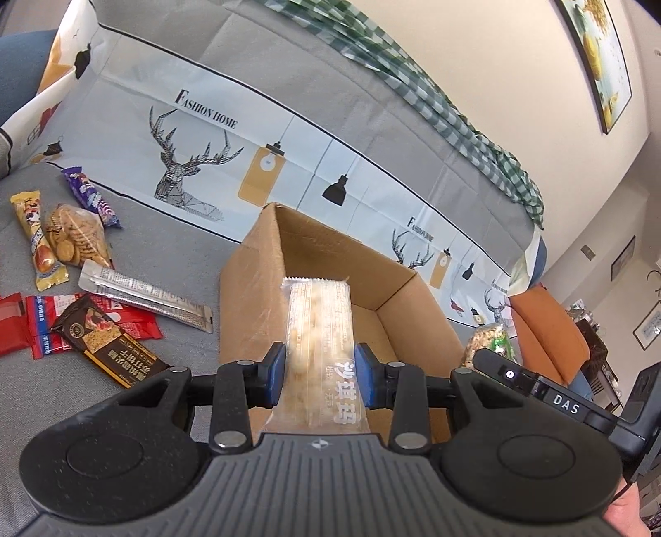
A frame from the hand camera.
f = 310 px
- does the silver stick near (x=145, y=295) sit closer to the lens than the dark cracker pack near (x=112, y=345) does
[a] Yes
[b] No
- b
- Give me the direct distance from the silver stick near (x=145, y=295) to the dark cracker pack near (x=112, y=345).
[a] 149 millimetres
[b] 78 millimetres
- b
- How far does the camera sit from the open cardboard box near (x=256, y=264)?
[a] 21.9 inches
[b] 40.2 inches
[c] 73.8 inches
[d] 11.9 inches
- d
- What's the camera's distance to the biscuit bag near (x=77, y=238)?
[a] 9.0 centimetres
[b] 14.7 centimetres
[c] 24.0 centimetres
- c
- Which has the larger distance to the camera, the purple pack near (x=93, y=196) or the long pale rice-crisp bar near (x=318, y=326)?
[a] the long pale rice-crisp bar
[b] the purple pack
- b
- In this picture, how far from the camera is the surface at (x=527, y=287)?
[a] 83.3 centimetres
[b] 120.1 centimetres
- b
